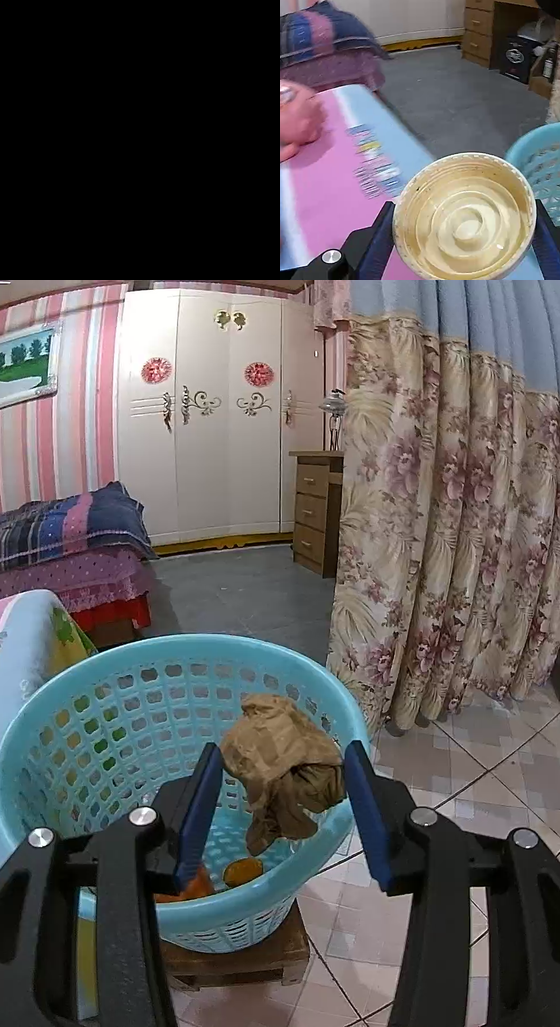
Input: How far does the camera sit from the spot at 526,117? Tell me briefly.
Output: Approximately 1334 mm.
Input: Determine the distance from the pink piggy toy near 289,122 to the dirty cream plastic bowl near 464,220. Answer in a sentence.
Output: My estimate is 253 mm.
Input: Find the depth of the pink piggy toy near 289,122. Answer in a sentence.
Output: The depth is 283 mm.
